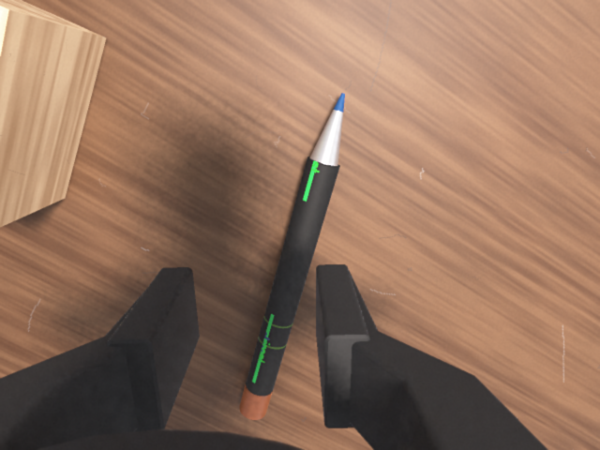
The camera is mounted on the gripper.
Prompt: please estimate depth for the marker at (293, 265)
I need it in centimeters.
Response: Around 15.7 centimeters

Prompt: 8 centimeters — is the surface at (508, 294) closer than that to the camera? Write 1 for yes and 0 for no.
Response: 0

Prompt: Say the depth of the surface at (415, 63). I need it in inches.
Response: Around 5.8 inches

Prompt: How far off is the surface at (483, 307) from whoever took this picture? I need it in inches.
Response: Around 7.0 inches

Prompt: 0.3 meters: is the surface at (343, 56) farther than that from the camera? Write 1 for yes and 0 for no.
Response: 0

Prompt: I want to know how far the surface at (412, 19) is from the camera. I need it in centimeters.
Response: Around 14.2 centimeters

